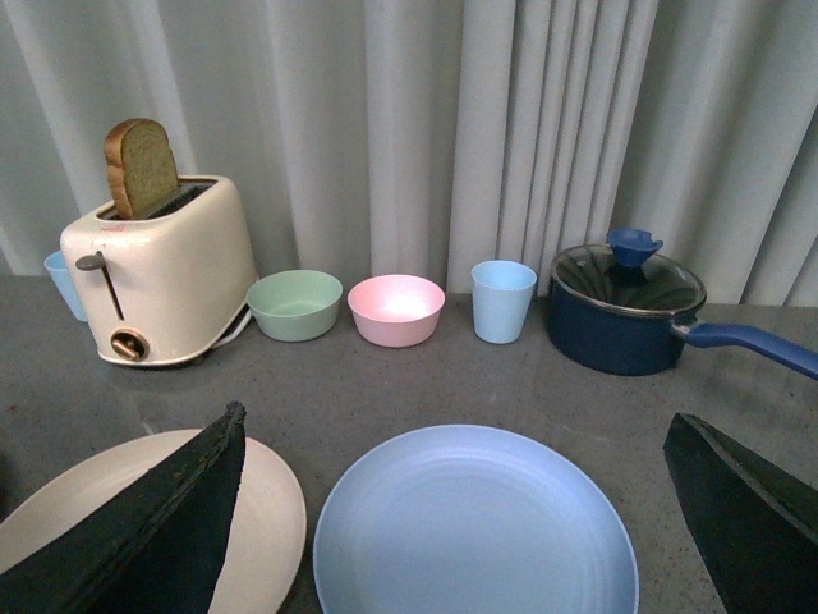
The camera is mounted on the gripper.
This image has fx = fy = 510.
Operator: Would the cream-beige round matte plate at pixel (269, 530) appear on the left or right if this photo were shown unmirrored?
Robot: Left.
Operator: If this photo were printed and then turned round through a full circle, which side would the cream-beige round matte plate at pixel (269, 530) be on, left or right?
Robot: Left.
